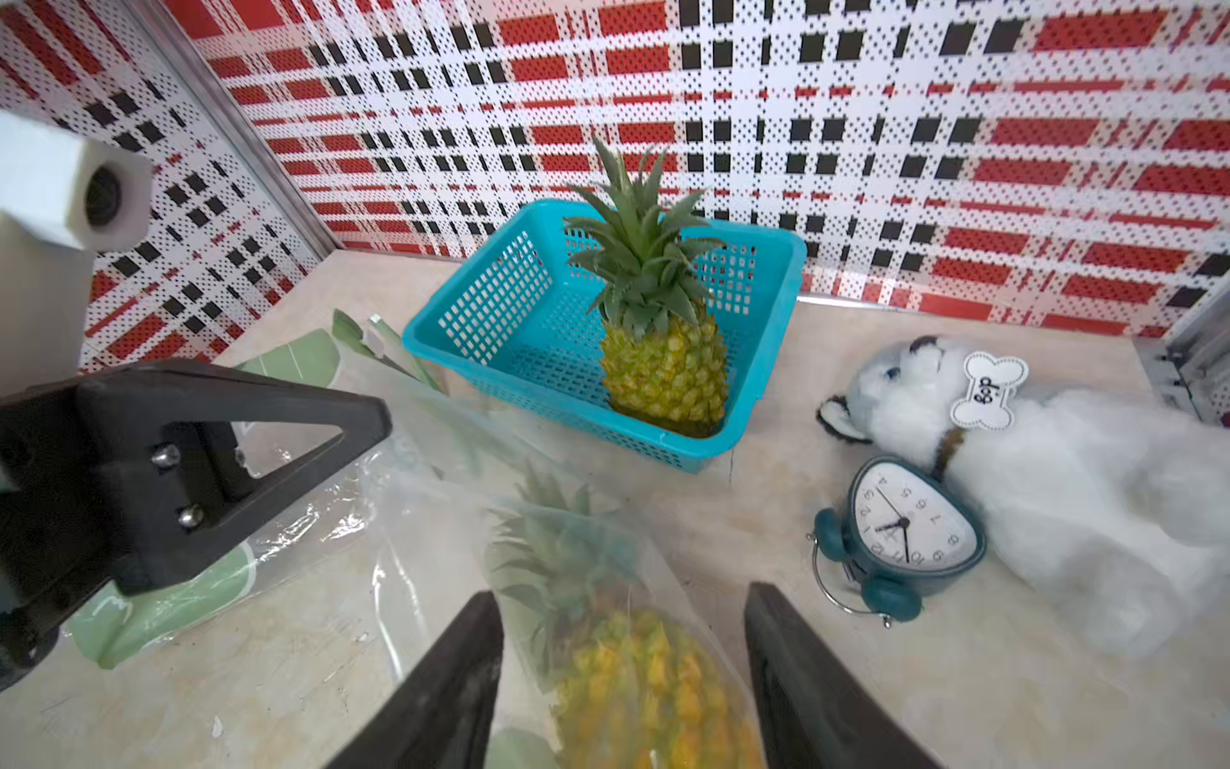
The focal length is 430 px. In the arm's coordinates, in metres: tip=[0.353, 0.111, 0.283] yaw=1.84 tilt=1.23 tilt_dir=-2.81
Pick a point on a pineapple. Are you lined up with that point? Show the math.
Pineapple: at (664, 348)
Going straight down, the gripper lands at: (680, 754)
Gap right in the image ≈ 0.013 m (measured parallel to the ground, though from here the point appears left of the landing spot)
Gap up in the image ≈ 0.211 m
Image right, in the arm's axes = (cos(yaw), sin(yaw)) = (cos(1.84), sin(1.84)) = (-0.266, 0.964)
Image up, in the arm's axes = (-sin(yaw), cos(yaw)) = (-0.964, -0.266)
Move = gap right · image right + gap up · image up = 0.013 · (-0.266, 0.964) + 0.211 · (-0.964, -0.266) = (-0.207, -0.044) m
New position = tip + move = (0.353, 0.111) + (-0.207, -0.044) = (0.146, 0.067) m
Distance to move = √((-0.207)² + (-0.044)²) = 0.212 m
Lined up (within 0.02 m)? 0.212 ≥ 0.02, so no
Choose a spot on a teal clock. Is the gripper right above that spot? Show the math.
Teal clock: at (907, 540)
Going straight down, the gripper lands at: (680, 754)
Gap right in the image ≈ 0.170 m
Gap up in the image ≈ 0.106 m
Image right, in the arm's axes = (cos(yaw), sin(yaw)) = (cos(1.84), sin(1.84)) = (-0.266, 0.964)
Image up, in the arm's axes = (-sin(yaw), cos(yaw)) = (-0.964, -0.266)
Move = gap right · image right + gap up · image up = 0.170 · (-0.266, 0.964) + 0.106 · (-0.964, -0.266) = (-0.147, 0.136) m
New position = tip + move = (0.353, 0.111) + (-0.147, 0.136) = (0.206, 0.247) m
Distance to move = √((-0.147)² + 0.136²) = 0.200 m
Lined up (within 0.02 m)? 0.200 ≥ 0.02, so no
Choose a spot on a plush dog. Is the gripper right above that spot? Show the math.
Plush dog: at (1095, 489)
Going straight down, the gripper lands at: (680, 754)
Gap right in the image ≈ 0.262 m
Gap up in the image ≈ 0.107 m
Image right, in the arm's axes = (cos(yaw), sin(yaw)) = (cos(1.84), sin(1.84)) = (-0.266, 0.964)
Image up, in the arm's axes = (-sin(yaw), cos(yaw)) = (-0.964, -0.266)
Move = gap right · image right + gap up · image up = 0.262 · (-0.266, 0.964) + 0.107 · (-0.964, -0.266) = (-0.173, 0.224) m
New position = tip + move = (0.353, 0.111) + (-0.173, 0.224) = (0.180, 0.335) m
Distance to move = √((-0.173)² + 0.224²) = 0.283 m
Lined up (within 0.02 m)? 0.283 ≥ 0.02, so no
